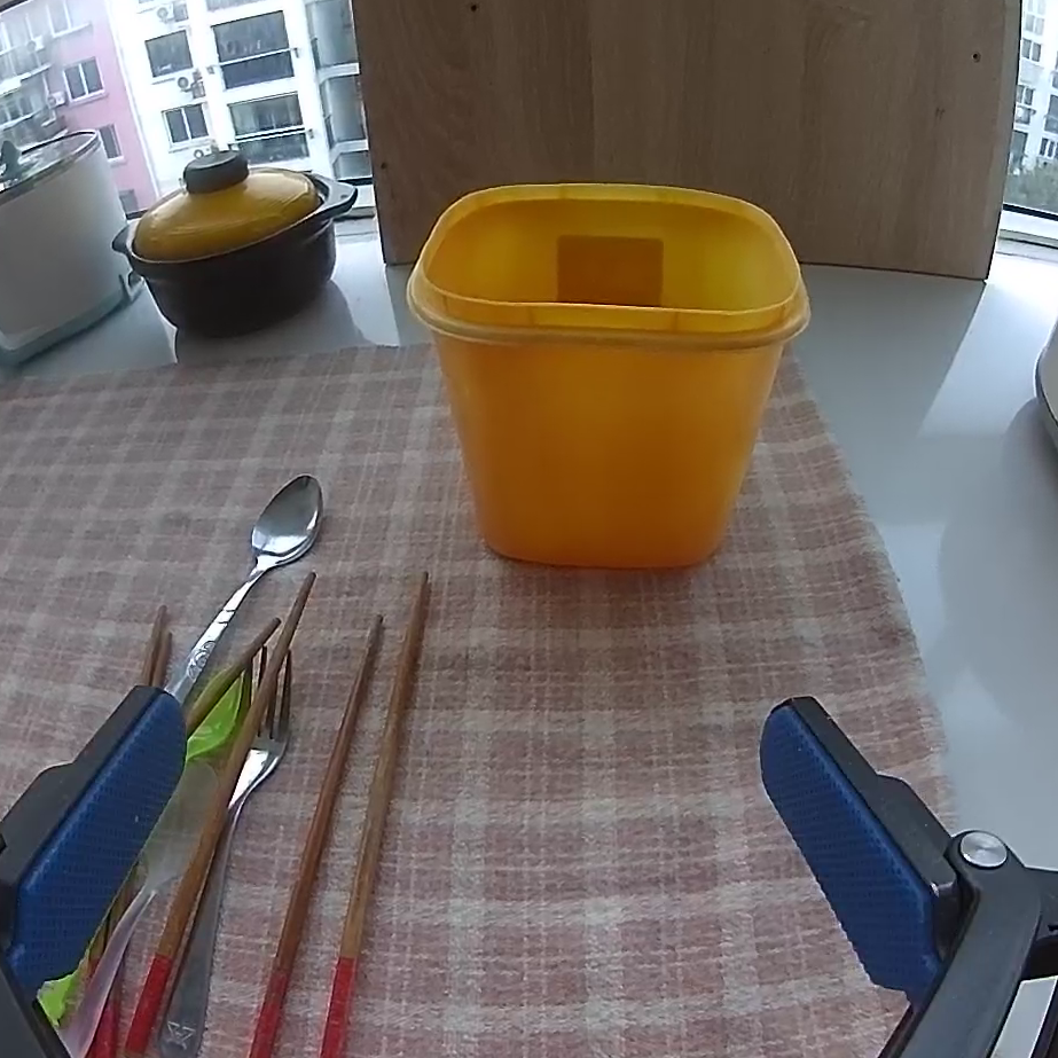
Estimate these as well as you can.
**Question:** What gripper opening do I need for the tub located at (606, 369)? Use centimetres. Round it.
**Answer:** 12 centimetres

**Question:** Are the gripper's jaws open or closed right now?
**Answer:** Open

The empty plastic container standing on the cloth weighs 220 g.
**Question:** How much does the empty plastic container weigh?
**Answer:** 220 g

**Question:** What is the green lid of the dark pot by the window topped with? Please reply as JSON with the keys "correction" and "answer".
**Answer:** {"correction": "The pot's lid is yellow, not green.", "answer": "a dark knob"}

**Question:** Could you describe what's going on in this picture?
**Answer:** A gripper with blue pads reaches over a pink and white checked cloth on a pale, glossy counter. A yellow-orange plastic container stands on the cloth, with chopsticks and other cutlery lying to the left. Behind them are a lidded pot, a white appliance, a wooden board and a window looking out on apartment buildings.

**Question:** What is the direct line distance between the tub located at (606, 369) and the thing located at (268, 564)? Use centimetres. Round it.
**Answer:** 20 centimetres

